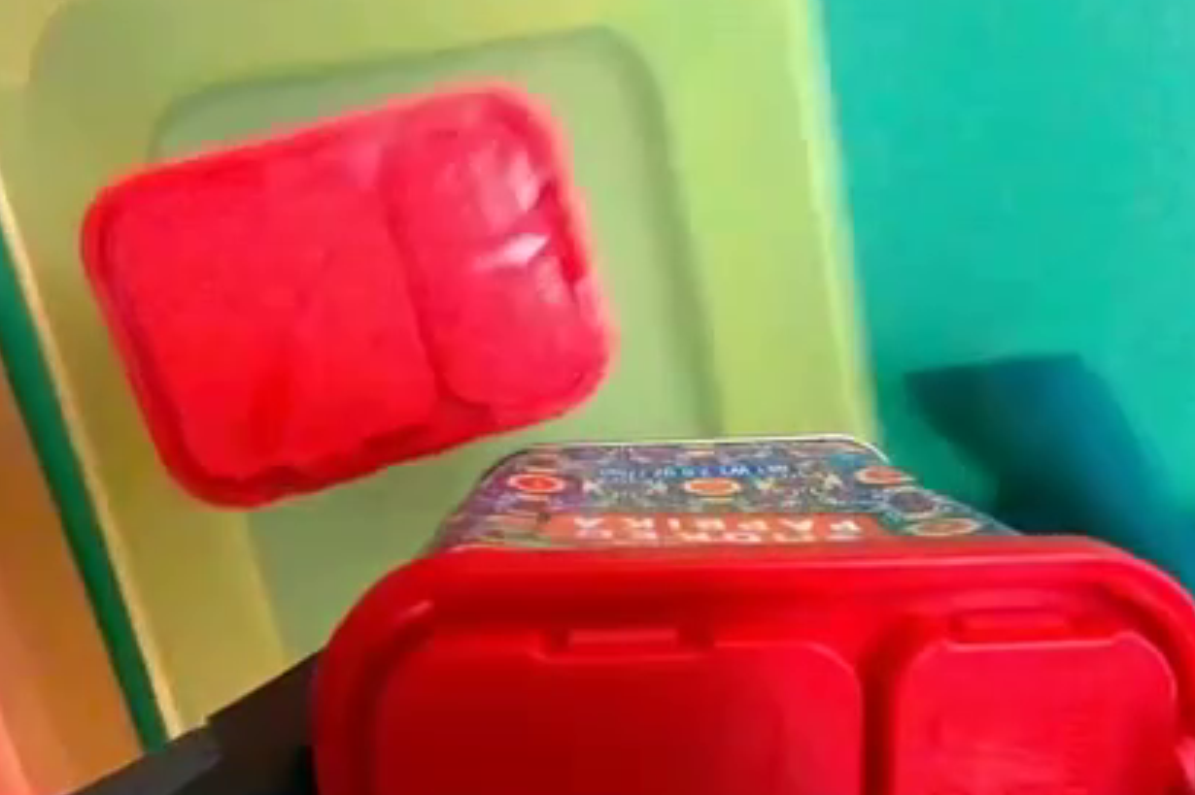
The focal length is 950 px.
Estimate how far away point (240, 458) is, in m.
0.13
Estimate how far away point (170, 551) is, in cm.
20.1
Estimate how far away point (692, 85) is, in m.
0.21
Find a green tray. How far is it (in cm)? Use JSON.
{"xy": [741, 301], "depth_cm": 22.4}
